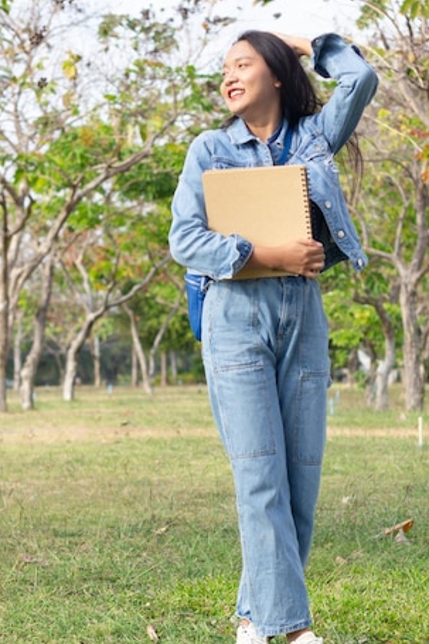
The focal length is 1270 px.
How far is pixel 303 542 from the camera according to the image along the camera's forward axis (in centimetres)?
419

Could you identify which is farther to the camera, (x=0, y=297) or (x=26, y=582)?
(x=0, y=297)

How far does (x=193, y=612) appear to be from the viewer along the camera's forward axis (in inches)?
191

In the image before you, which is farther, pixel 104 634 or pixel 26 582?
pixel 26 582

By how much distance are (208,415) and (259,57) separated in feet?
57.0

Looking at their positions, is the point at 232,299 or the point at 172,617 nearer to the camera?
the point at 232,299

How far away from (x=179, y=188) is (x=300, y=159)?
1.35 ft

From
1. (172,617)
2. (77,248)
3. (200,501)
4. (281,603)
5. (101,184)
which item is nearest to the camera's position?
(281,603)

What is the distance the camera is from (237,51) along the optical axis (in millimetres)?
4151

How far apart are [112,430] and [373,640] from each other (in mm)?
12553

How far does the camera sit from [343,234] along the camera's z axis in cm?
411

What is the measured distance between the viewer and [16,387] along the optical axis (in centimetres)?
5026

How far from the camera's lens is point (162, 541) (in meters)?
6.60

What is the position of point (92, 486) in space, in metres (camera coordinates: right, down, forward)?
(-0.90, 1.22, 9.47)

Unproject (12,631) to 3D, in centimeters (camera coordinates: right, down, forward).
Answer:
(-72, 110, 453)

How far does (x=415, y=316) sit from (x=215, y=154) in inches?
711

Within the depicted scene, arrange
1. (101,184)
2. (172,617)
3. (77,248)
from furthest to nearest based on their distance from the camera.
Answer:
(77,248) > (101,184) > (172,617)

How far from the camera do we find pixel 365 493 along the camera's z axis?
28.7 feet

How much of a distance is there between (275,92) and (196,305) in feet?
2.46

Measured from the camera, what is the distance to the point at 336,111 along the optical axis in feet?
13.5

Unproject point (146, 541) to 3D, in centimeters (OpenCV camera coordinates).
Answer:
(-35, 113, 657)

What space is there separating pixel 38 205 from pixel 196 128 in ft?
14.3

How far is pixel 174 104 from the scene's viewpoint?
2044 cm
